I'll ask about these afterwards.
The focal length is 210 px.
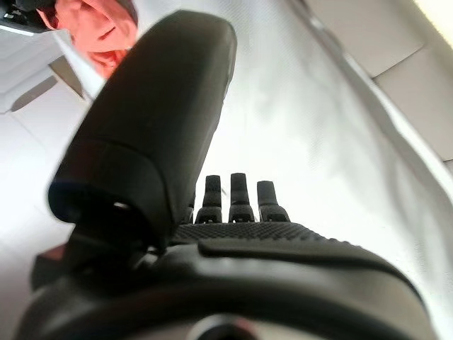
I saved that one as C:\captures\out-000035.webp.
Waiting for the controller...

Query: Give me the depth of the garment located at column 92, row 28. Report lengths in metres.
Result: 0.424m.
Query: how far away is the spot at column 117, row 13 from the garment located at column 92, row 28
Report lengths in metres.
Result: 0.065m.
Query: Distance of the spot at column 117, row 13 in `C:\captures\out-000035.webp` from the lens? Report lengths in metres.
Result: 0.398m.
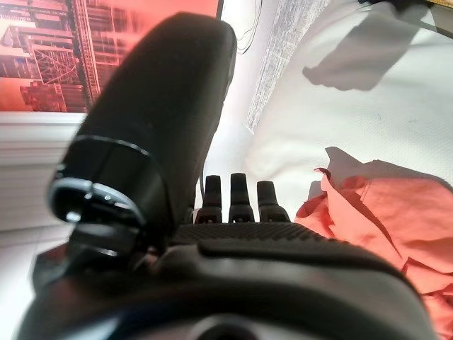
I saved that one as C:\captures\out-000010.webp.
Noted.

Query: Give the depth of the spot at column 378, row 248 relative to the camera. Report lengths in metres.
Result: 0.248m.
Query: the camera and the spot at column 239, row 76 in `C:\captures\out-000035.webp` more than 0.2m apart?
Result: Yes.
